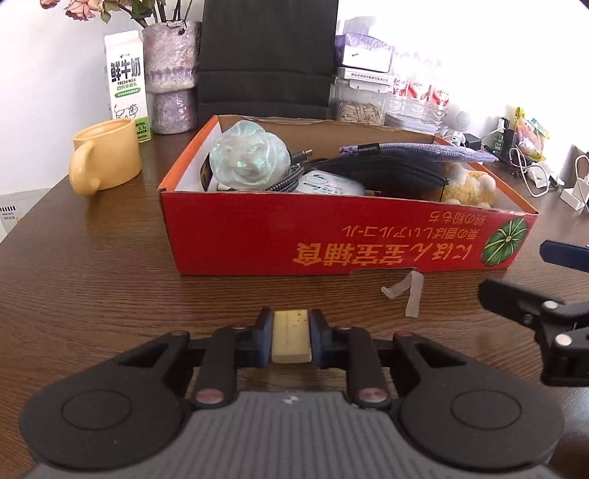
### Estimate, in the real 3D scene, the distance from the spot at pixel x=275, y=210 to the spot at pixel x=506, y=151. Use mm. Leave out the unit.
804

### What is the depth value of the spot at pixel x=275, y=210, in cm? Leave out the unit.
16.7

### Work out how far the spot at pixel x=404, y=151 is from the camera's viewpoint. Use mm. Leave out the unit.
202

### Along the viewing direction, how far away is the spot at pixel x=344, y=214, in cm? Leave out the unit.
17.4

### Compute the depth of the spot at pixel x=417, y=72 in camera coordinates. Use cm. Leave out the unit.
52.8

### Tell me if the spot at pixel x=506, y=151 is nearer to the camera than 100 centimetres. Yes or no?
Yes.

